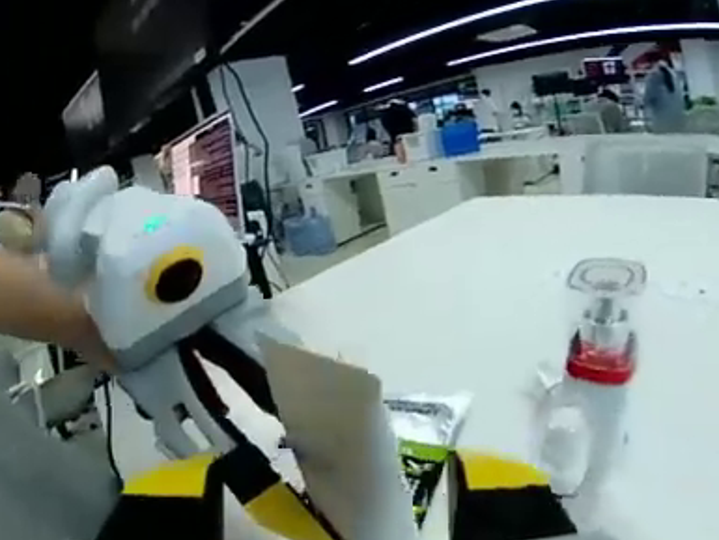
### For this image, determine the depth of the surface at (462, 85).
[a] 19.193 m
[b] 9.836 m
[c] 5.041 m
c

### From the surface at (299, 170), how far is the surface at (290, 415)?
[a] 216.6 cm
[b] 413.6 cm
b

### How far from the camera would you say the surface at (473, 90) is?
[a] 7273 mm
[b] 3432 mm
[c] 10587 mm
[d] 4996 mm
d

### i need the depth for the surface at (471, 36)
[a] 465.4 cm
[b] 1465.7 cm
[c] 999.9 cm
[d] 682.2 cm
a

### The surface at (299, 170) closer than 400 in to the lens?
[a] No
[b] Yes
b

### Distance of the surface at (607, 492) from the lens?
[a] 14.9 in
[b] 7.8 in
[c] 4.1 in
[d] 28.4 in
b

